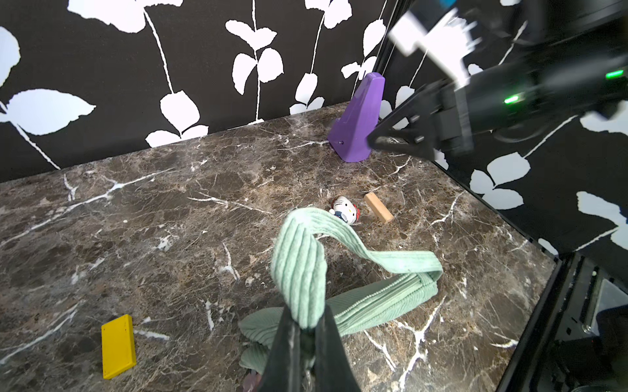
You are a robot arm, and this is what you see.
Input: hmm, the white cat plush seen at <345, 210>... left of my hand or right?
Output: Right.
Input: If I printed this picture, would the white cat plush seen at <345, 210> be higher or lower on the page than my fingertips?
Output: Higher.
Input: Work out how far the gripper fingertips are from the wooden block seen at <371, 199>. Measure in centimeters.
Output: Approximately 44.4 centimeters.
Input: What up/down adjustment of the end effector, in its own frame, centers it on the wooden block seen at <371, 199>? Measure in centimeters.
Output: Down 16.2 centimeters.
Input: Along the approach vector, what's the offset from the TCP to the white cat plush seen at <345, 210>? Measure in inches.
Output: Approximately 12.5 inches.
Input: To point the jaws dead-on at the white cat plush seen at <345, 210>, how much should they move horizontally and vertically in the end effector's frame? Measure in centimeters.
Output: Right 7.5 centimeters, down 14.7 centimeters.
